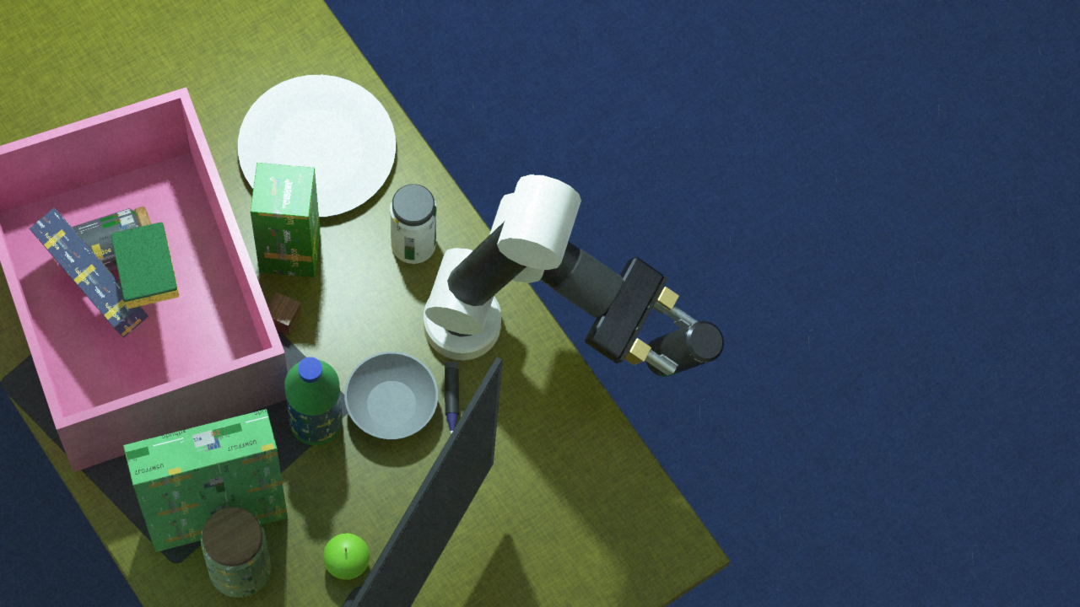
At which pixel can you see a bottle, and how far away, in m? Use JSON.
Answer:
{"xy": [314, 401], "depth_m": 3.219}

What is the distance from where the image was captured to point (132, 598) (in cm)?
389.6

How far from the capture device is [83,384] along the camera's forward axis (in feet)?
11.059

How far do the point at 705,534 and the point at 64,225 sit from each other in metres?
0.935

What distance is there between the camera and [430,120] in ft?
13.858

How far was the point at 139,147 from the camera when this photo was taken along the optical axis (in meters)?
3.437

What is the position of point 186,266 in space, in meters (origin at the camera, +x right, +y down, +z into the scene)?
(-0.478, -0.050, 3.441)

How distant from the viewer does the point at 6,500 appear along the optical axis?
3.945m

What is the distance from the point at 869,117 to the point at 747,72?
0.219m

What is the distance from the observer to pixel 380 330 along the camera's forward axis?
3.422 m

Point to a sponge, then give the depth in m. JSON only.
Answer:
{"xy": [144, 265], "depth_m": 3.279}

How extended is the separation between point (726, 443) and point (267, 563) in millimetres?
1029

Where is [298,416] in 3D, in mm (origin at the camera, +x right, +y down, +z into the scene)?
(-311, 145, 3262)

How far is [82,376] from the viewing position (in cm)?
337.5

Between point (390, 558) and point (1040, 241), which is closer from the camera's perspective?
point (390, 558)

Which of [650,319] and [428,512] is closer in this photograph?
[428,512]

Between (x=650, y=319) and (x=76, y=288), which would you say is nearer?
(x=76, y=288)

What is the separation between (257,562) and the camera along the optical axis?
10.407ft

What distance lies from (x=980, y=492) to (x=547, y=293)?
2.495 ft
